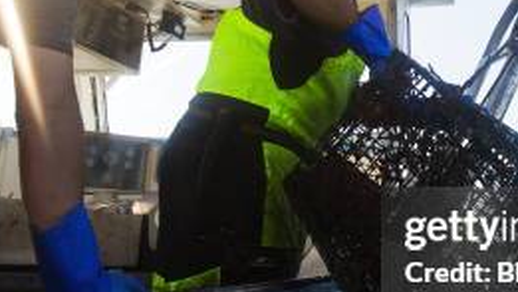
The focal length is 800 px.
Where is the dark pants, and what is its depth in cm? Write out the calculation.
Position in the image: (217, 195)
Edge pixels: (209, 94), (223, 281)
Size in the image = sqrt((223 - 209)^2 + (281 - 94)^2) = 188 px
True size ≈ 47.7 cm
Depth = focal length * true size / size in the image = 800 * 47.7 / 188 = 203.0 cm
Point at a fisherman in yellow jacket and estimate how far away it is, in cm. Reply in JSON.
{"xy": [270, 106], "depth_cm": 201.7}
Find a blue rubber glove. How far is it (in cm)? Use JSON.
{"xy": [86, 271], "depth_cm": 144.6}
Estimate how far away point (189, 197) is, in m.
2.03
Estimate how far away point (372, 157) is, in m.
1.65
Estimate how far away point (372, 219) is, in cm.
158.6
